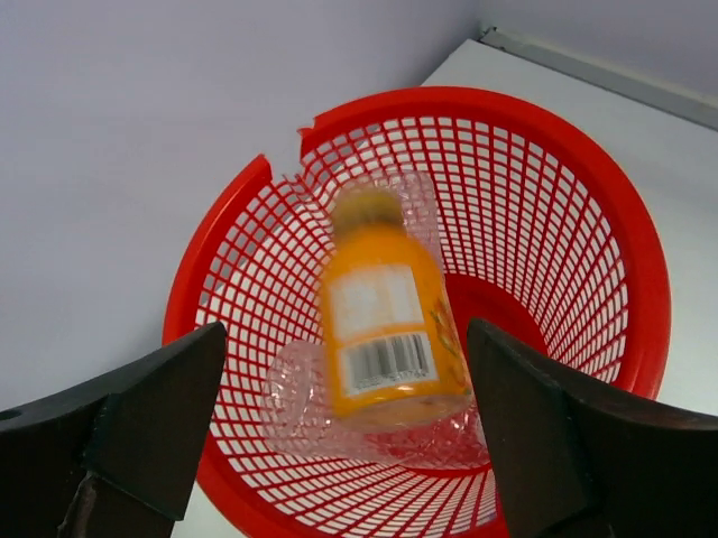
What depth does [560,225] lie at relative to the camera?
0.243 metres

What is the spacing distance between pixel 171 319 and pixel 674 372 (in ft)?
1.213

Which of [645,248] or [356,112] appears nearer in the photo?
[645,248]

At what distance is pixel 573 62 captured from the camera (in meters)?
0.516

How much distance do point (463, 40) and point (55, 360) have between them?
624mm

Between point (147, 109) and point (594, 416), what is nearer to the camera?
point (594, 416)

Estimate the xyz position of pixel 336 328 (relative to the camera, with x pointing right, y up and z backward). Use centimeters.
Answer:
(-1.2, -2.7, -21.1)

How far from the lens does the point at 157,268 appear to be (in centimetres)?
48.6

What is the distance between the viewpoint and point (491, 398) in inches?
4.78

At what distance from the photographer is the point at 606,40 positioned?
478 mm

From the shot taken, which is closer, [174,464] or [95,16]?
[174,464]

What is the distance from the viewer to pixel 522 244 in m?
0.295

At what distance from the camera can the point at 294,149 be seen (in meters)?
0.287

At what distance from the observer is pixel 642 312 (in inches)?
6.92

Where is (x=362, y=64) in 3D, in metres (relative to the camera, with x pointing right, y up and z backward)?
(0.002, 0.236, -0.502)

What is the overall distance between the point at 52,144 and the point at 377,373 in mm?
336

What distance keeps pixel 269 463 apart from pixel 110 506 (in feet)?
0.572

